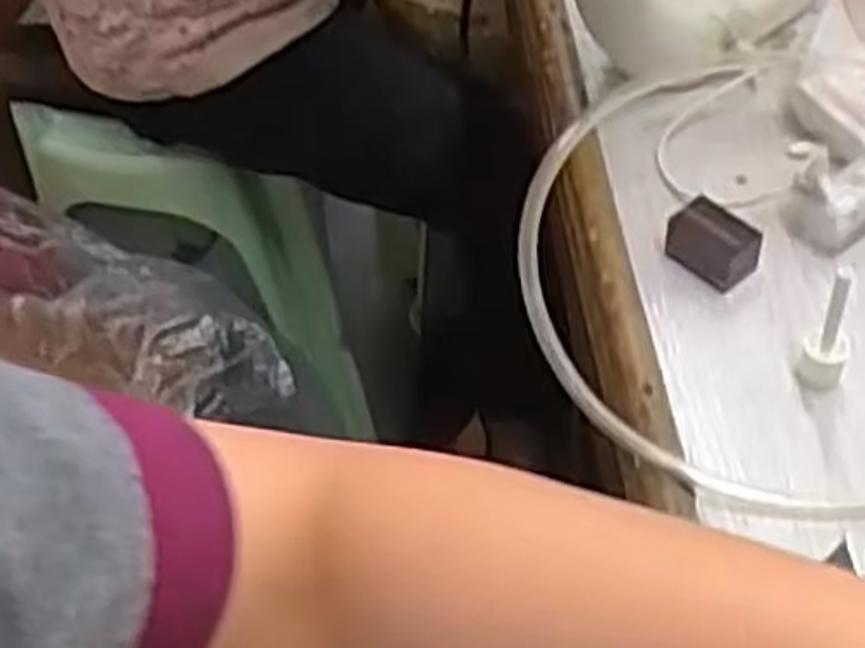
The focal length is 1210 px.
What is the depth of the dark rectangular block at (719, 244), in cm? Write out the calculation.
Opposite edges: (669, 218), (753, 273)
Real size ≈ 4.6 cm
Size in pixels = √((753 − 669)² + (273 − 218)²) = 100 px
Distance from the camera = focal length × real size / size in pixels = 1210 × 4.6 / 100 = 55.7 cm
